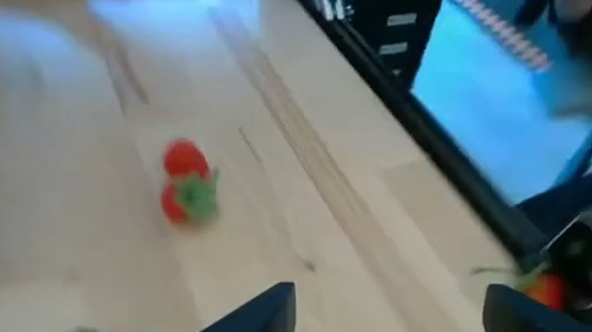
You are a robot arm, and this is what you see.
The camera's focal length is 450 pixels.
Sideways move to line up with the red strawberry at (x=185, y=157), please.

left by 10.8 cm

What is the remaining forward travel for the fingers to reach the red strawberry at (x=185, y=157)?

about 15.9 cm

